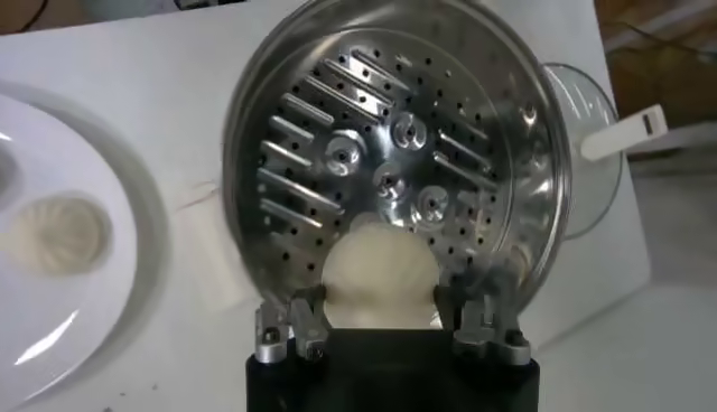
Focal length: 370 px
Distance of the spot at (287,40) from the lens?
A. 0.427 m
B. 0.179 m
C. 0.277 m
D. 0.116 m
C. 0.277 m
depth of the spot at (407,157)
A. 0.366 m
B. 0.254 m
A. 0.366 m
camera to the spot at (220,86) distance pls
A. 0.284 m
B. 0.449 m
B. 0.449 m
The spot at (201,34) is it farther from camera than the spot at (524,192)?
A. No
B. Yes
B. Yes
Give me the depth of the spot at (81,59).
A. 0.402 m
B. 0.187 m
A. 0.402 m
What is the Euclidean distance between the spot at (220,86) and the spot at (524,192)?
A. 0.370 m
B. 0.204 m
A. 0.370 m
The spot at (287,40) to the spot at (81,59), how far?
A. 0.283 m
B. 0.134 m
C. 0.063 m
A. 0.283 m
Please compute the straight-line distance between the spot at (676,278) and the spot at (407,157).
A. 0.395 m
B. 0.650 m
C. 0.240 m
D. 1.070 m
B. 0.650 m
